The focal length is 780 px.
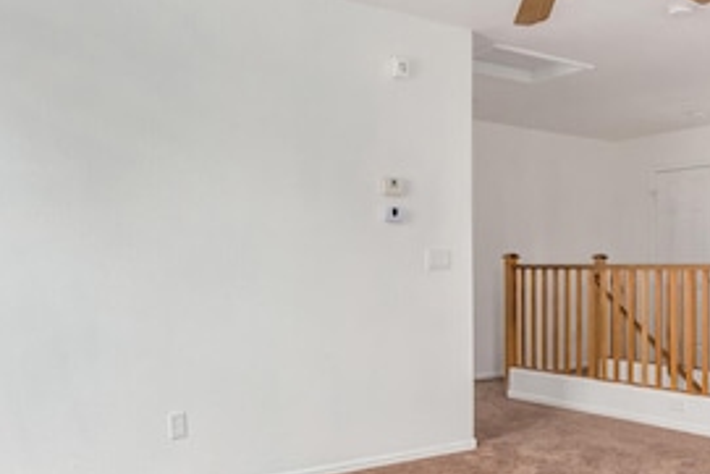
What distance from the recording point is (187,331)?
3816 millimetres

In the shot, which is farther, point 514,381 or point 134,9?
point 514,381

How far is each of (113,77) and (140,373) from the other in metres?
1.34

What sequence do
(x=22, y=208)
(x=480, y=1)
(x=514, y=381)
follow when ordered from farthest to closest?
(x=514, y=381) → (x=480, y=1) → (x=22, y=208)

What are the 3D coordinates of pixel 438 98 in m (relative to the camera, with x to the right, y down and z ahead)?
(0.52, -0.82, 4.62)

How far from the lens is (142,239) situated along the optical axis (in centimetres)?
373

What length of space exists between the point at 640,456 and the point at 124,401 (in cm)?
279

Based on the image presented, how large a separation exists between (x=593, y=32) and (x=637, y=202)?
4183mm

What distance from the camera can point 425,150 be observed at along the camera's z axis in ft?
15.0

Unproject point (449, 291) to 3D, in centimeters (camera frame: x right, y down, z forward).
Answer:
(58, 33, 460)

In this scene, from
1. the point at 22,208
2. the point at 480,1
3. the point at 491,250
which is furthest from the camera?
the point at 491,250

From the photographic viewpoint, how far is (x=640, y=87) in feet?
20.0

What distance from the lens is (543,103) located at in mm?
6766

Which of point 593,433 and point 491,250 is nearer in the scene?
point 593,433

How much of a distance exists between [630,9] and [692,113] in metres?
3.28

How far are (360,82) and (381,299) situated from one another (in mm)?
1207

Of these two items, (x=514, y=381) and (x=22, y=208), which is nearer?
(x=22, y=208)

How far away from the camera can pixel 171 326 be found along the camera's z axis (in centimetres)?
378

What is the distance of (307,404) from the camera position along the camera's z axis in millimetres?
4108

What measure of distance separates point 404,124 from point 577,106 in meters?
2.93

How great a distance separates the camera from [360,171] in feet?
14.2

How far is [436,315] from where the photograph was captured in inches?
179

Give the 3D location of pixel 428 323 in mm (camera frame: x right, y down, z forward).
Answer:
(448, 512, 4522)
